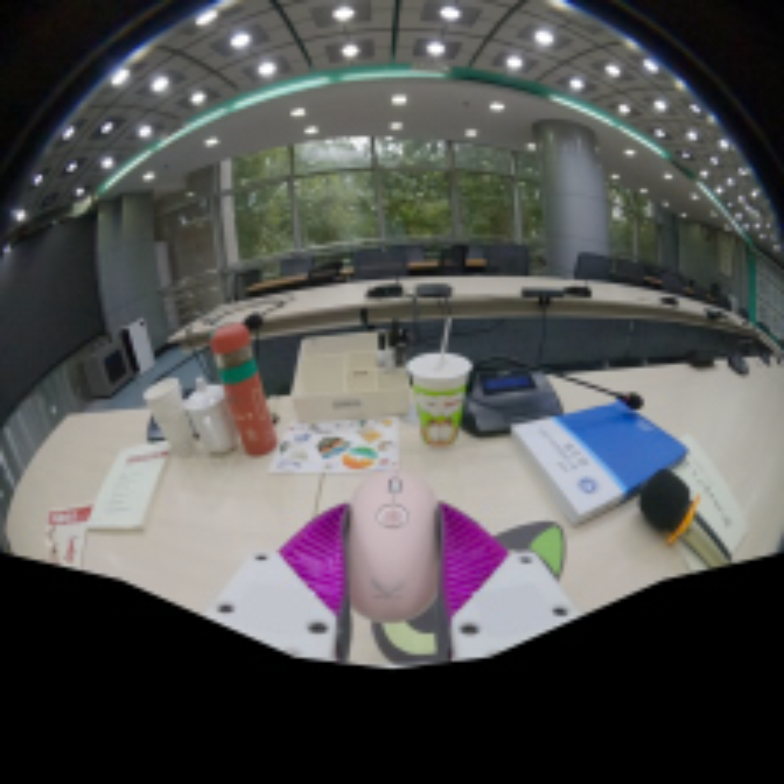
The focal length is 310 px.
- the cup at x=439, y=379 long side: 13.9 cm
- the cup at x=439, y=379 width, estimated: 7.1 cm
- camera depth of the cup at x=439, y=379: 41.0 cm
